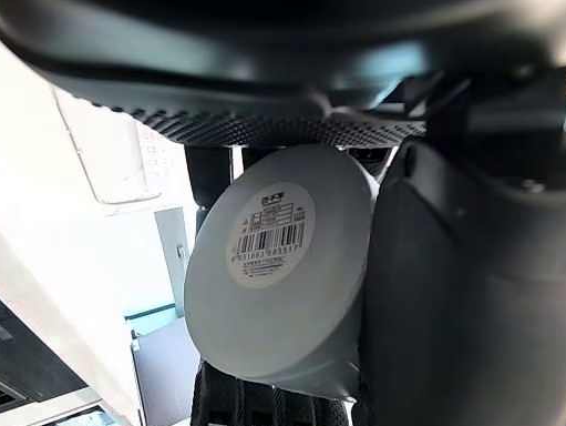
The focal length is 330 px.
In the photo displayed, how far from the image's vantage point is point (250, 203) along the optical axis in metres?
0.10

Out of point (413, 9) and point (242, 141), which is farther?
point (242, 141)

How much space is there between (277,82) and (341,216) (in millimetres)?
34

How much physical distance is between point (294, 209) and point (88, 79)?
0.164 ft

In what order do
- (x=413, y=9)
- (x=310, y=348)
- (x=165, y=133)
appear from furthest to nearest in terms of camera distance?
(x=165, y=133) → (x=310, y=348) → (x=413, y=9)

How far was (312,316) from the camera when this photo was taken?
68mm

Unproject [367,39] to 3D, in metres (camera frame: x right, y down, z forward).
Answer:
(0.011, -0.022, 0.045)

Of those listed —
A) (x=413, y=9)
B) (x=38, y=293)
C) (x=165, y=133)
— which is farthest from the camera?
(x=38, y=293)

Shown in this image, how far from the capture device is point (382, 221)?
0.195 feet

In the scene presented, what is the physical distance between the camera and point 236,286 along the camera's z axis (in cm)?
8.7

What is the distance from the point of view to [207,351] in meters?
0.09

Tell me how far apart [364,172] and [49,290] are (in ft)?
1.28

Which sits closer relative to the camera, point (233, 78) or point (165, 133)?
point (233, 78)

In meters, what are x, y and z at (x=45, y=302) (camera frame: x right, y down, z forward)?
(-0.253, 0.095, 0.347)

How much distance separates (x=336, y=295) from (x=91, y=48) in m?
0.06

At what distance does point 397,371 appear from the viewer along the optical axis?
56 millimetres

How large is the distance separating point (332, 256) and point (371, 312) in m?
0.01

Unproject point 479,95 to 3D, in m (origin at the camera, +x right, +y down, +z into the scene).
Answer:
(0.028, -0.016, 0.048)

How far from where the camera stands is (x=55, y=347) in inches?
15.94

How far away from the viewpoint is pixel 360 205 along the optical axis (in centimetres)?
7.2

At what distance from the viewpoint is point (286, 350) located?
0.07 metres
